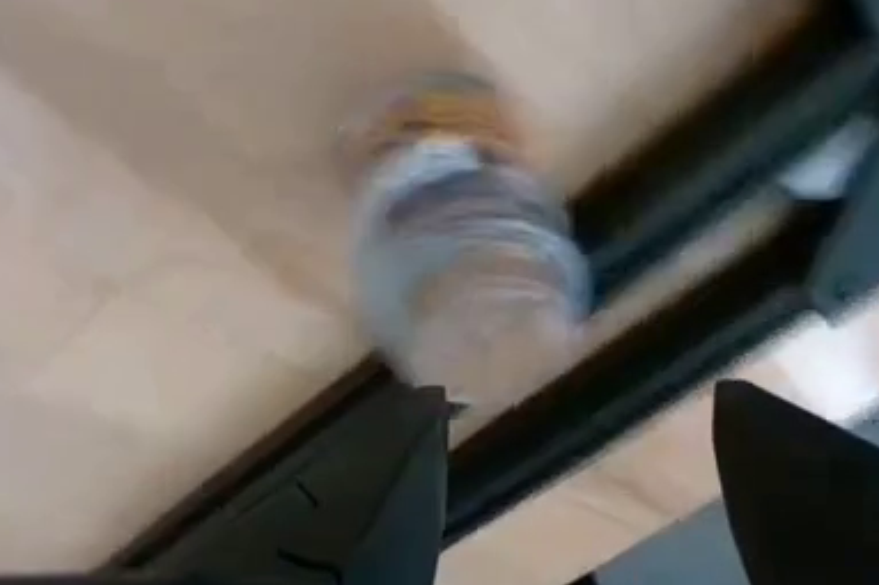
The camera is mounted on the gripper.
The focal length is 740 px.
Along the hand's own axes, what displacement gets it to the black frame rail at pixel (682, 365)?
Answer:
Right by 4.3 cm, down by 4.3 cm, forward by 9.9 cm.
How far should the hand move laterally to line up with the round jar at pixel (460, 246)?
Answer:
Left by 1.8 cm.
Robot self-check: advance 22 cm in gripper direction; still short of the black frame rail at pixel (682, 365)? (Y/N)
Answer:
N.
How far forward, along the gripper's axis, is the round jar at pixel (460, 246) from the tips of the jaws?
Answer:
3.6 cm.
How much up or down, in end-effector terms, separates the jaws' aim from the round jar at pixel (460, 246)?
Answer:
Up by 1.4 cm.
